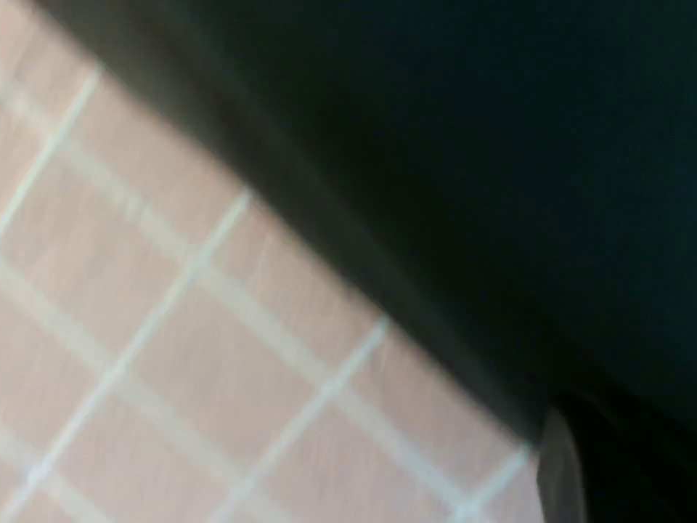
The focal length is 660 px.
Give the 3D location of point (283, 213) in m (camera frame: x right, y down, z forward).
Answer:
(-0.017, -0.012, 0.168)

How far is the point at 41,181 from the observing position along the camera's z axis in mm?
178

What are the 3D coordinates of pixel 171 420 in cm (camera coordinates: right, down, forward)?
(-5.0, 4.5, 18.7)

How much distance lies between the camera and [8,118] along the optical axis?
0.177 m

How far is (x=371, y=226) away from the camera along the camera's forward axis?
0.166 metres

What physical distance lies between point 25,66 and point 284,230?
0.261ft

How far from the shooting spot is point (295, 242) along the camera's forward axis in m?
0.170

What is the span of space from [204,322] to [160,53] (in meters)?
0.070

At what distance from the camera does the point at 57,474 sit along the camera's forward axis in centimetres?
19.6

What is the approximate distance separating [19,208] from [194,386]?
0.068m

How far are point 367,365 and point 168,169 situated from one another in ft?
0.239

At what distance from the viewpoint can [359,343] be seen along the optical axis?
0.568 feet

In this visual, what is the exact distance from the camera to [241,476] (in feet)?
0.614

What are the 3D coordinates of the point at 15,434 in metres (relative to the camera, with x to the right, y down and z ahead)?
(-0.098, 0.051, 0.195)

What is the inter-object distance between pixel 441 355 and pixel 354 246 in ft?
0.118

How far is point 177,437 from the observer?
188 mm

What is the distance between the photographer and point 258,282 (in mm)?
174
